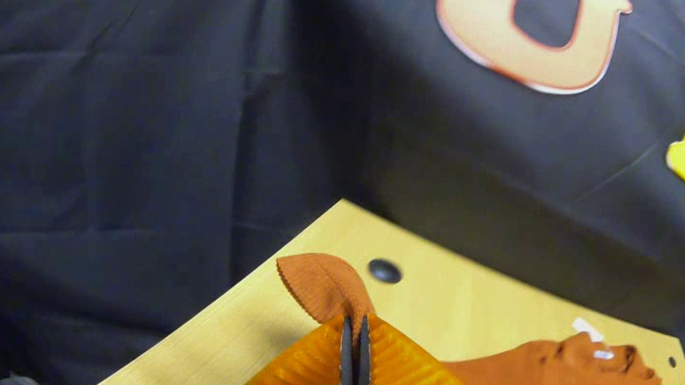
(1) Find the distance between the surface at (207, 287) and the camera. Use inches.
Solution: 22.8
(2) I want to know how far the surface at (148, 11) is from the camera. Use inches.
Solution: 11.6
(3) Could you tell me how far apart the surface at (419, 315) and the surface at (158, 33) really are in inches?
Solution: 22.3
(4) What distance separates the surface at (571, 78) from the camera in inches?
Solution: 12.8
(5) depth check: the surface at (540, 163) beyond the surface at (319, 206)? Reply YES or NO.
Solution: NO
